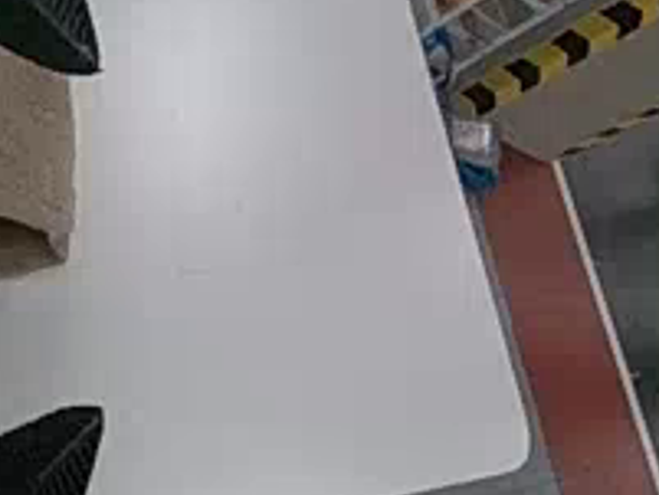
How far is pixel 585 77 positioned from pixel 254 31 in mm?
2349

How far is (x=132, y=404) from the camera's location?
13.37 inches

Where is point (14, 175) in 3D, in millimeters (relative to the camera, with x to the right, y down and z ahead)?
(-127, -29, 297)

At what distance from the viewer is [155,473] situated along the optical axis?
0.335 m

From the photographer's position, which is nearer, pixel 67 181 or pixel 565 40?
pixel 67 181

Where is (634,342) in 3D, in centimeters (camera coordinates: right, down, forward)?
(147.6, 45.9, 334.7)

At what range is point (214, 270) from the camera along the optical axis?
406mm

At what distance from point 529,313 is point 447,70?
1.048 m

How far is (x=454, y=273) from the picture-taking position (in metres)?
0.595

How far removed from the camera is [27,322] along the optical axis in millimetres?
319

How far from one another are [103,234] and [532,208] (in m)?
2.879

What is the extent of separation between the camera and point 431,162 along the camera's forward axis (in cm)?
63.8

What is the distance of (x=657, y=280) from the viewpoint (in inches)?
157.38

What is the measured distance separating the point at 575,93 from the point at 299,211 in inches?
98.00

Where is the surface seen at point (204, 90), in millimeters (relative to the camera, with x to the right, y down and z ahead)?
(-78, -100, 455)

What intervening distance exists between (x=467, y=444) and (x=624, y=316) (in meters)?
3.174

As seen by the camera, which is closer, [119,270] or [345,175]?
[119,270]

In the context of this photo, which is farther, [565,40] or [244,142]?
[565,40]

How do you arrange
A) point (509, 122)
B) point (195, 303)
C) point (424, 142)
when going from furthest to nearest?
1. point (509, 122)
2. point (424, 142)
3. point (195, 303)

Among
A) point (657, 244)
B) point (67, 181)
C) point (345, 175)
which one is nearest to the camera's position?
point (67, 181)

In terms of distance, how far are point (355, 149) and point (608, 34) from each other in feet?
6.777

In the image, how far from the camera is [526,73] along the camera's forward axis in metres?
2.482

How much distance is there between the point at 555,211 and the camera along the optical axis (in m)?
3.236
